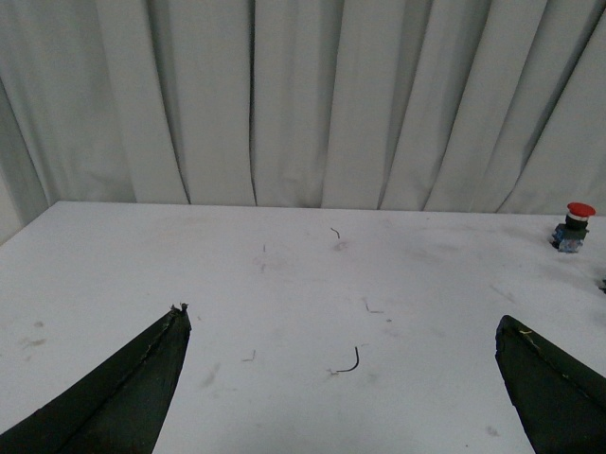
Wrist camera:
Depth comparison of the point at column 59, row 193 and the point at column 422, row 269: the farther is the point at column 59, row 193.
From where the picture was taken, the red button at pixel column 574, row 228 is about 587mm away.
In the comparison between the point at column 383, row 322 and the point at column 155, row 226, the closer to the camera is the point at column 383, row 322.
